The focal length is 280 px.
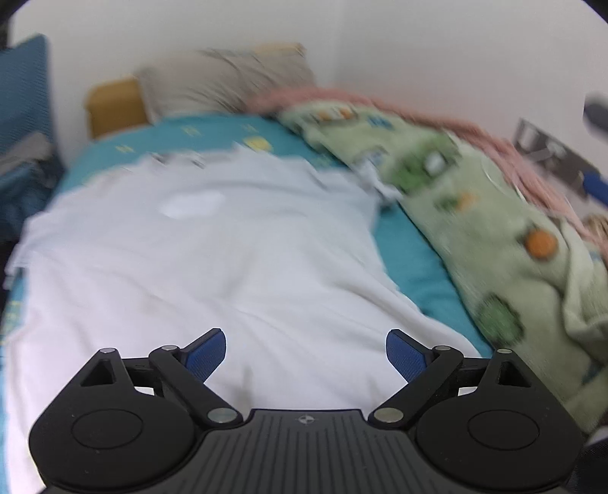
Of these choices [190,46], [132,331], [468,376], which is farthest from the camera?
[190,46]

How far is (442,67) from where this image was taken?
67.3cm

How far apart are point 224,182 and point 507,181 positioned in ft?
1.629

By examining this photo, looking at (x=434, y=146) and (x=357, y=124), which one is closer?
(x=434, y=146)

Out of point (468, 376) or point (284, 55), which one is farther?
point (284, 55)

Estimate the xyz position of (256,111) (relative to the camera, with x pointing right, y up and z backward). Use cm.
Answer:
(-17.6, 52.9, -87.7)

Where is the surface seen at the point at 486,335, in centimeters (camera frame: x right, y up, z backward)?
(22.8, -9.0, -30.4)

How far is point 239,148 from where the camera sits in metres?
0.566

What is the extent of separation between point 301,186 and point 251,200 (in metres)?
0.113

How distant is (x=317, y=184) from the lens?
512 millimetres

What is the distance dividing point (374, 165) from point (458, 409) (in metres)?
0.588

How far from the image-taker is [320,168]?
613 mm

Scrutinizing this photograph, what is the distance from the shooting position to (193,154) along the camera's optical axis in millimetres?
567

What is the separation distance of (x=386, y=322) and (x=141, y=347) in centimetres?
23.8

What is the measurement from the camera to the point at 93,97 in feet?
2.262

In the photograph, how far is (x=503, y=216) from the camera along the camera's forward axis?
32.0 centimetres

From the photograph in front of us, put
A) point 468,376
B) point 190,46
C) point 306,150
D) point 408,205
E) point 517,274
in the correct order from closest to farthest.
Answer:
point 468,376 < point 517,274 < point 408,205 < point 306,150 < point 190,46

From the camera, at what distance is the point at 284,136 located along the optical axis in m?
0.756

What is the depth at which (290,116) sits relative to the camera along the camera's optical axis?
0.722m

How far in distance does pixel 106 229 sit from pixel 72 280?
4.27 inches

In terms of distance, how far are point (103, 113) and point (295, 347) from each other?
106.0 cm

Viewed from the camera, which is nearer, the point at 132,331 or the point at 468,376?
the point at 468,376

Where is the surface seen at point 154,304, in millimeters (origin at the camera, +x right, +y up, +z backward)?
(-152, -40, -255)
